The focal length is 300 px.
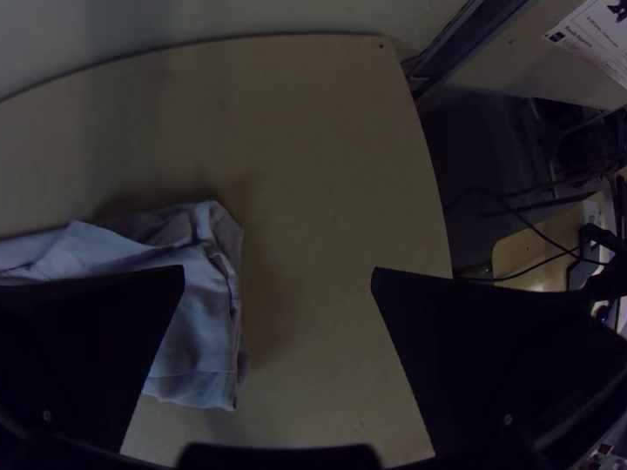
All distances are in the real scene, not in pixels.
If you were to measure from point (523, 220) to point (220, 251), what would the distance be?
1816 millimetres

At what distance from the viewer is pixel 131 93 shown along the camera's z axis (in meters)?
0.27

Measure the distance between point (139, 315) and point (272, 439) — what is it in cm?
31.6

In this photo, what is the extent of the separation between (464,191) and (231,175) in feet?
4.57

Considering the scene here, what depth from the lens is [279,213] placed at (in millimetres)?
306

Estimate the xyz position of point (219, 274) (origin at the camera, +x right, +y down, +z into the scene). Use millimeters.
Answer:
(-83, 37, 260)

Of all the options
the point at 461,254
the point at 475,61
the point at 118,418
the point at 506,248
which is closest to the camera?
the point at 118,418

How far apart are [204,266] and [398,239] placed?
212 mm

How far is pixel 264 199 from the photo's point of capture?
11.93 inches

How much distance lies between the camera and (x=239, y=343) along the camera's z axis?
0.28 m

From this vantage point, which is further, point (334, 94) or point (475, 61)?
point (475, 61)

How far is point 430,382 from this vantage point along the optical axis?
75mm

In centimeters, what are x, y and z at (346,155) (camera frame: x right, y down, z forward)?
(3.7, -8.8, 32.5)

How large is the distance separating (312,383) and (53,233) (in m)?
0.34

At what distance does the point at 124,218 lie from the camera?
10.44 inches

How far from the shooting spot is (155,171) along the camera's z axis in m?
0.28

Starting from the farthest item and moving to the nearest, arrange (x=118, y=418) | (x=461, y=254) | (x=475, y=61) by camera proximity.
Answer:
(x=461, y=254)
(x=475, y=61)
(x=118, y=418)

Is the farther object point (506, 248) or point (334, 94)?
point (506, 248)

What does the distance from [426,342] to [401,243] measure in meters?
0.27

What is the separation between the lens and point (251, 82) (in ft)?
1.00

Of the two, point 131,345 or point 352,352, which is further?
point 352,352

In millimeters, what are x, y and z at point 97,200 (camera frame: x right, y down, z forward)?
(-229, -31, 259)

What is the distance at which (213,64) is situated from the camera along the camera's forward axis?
11.61 inches
